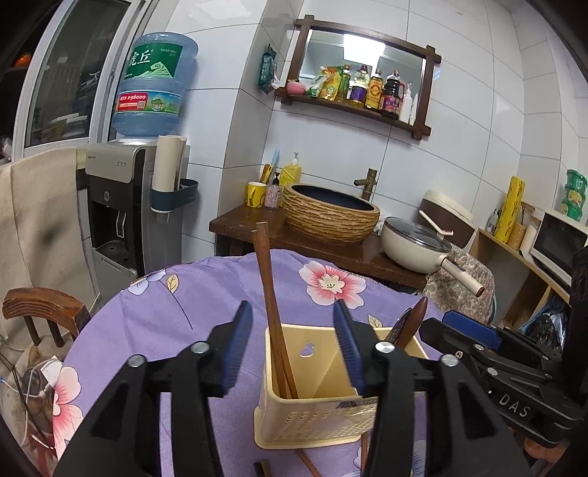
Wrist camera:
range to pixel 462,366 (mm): 59
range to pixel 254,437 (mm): 188
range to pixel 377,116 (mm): 858
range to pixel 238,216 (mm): 859
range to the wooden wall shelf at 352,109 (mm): 867
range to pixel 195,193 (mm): 723
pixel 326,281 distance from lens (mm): 527
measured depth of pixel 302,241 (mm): 757
